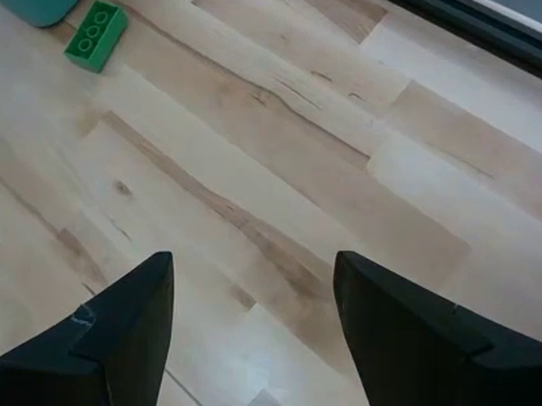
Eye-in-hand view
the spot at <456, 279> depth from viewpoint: 32.4 centimetres
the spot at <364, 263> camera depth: 10.1 centimetres
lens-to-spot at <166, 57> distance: 40.3 centimetres
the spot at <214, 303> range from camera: 33.9 centimetres
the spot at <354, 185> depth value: 35.1 centimetres
